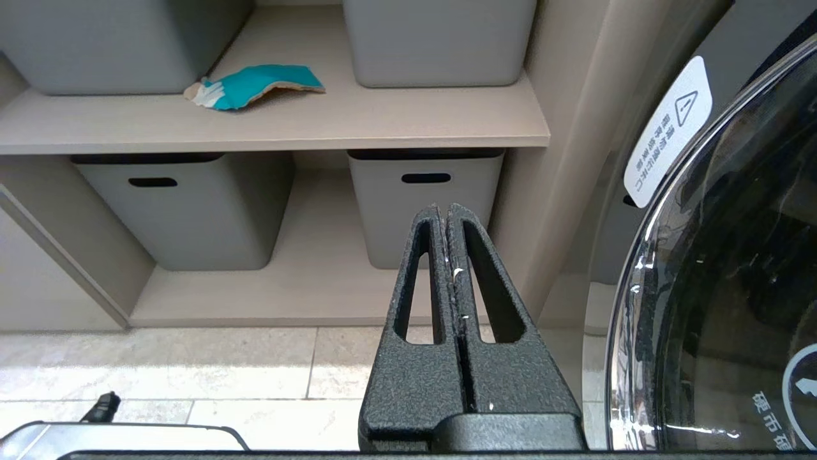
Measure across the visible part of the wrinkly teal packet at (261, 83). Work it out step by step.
Physical size ≈ 17.7 cm
Opposite edges: (187, 98), (313, 74)
Size in the image = √((313 - 187)² + (98 - 74)²) = 128 px
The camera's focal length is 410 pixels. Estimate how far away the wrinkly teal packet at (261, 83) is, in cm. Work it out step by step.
Distance from the camera = focal length · physical size / size in the image = 410 · 17.7 / 128 = 56.7 cm
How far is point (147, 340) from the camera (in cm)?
80.9
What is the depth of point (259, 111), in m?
0.543
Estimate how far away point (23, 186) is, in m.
0.581
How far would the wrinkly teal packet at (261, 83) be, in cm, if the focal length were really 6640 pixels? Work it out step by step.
Distance from the camera = focal length · physical size / size in the image = 6640 · 17.7 / 128 = 918.2 cm
